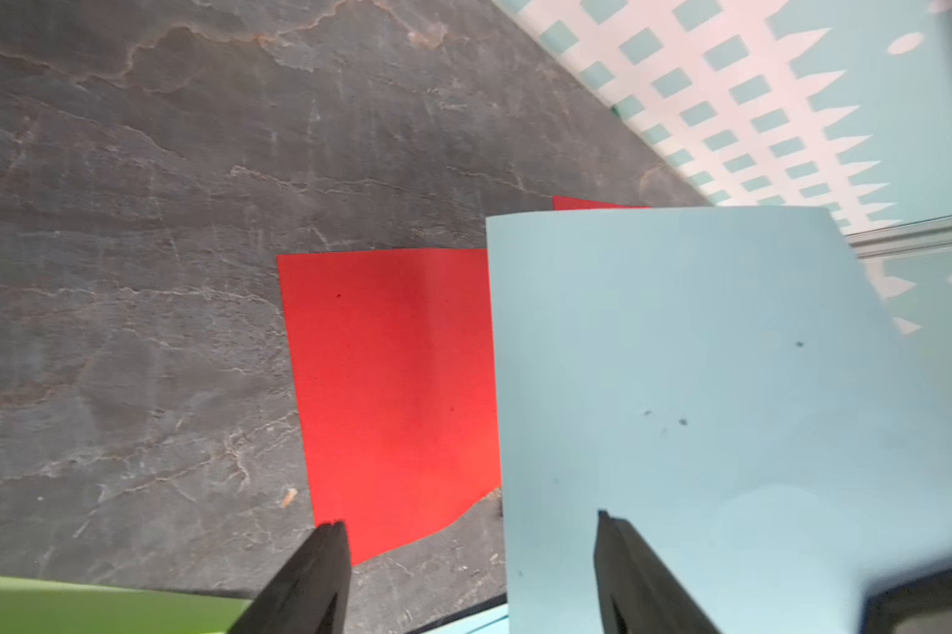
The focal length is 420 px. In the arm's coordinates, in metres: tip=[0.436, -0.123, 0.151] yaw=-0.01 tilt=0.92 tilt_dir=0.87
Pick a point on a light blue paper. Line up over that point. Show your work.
Light blue paper: at (718, 403)
Where the gripper would land: (285, 473)
Gap right in the image: about 0.091 m
Gap up in the image: about 0.030 m
Image right, in the arm's axes = (cos(yaw), sin(yaw)) = (cos(-0.01), sin(-0.01)) = (1.000, -0.010)
Image up, in the arm's axes = (-sin(yaw), cos(yaw)) = (0.010, 1.000)
Move = gap right * image right + gap up * image up = 0.091 * (1.000, -0.010) + 0.030 * (0.010, 1.000) = (0.091, 0.029) m
New position = tip + move = (0.436, -0.123) + (0.091, 0.029) = (0.527, -0.094) m
Length of the move = sqrt(0.091^2 + 0.029^2) = 0.096 m
Already lined up (within 0.02 m)? 0.096 >= 0.02, so no
